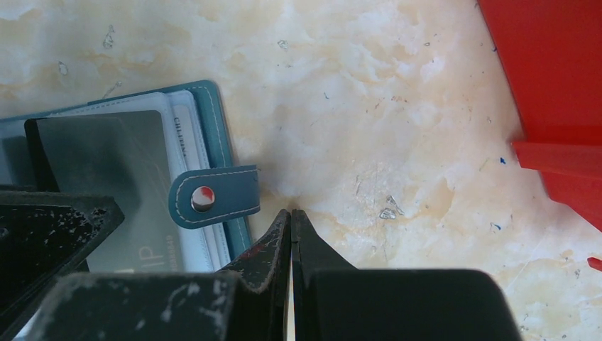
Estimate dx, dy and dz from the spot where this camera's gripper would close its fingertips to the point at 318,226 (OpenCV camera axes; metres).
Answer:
(0.013, 0.007, 0.005)

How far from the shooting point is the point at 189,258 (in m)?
0.14

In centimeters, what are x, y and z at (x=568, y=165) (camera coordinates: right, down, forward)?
(10.7, -0.3, 12.1)

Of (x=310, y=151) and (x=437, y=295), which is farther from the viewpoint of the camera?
(x=310, y=151)

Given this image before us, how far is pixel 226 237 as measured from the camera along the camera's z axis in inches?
5.76

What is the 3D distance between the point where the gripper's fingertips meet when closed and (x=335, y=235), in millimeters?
25

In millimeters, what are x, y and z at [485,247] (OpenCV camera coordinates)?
(97, 39, 160)

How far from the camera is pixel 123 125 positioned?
0.13 meters

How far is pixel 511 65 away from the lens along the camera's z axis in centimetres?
14.1

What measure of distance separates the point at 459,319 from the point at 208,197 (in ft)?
0.36

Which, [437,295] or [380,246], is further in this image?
[380,246]

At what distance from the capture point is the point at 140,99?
130mm

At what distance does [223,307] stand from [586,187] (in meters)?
0.16

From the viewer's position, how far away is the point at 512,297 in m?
0.16

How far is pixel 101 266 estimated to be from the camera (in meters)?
0.14

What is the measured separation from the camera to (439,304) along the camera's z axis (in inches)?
1.25

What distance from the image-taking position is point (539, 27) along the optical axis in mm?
117

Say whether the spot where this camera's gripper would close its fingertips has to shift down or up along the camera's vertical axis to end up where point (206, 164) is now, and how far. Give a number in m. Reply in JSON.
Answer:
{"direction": "up", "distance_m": 0.024}

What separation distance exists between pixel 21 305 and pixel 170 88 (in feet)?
0.32

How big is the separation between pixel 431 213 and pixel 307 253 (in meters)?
0.09

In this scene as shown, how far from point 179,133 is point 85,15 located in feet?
0.23

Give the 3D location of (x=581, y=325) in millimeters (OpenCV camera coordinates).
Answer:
(155, 85, 168)

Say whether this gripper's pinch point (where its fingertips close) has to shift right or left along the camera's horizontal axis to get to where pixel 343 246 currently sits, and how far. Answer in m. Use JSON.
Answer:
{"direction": "right", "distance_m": 0.026}

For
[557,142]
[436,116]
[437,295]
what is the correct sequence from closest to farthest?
[437,295] → [557,142] → [436,116]

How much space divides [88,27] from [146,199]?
83 millimetres

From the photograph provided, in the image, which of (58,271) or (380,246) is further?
(380,246)

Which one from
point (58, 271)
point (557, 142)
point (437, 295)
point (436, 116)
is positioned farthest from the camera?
point (436, 116)
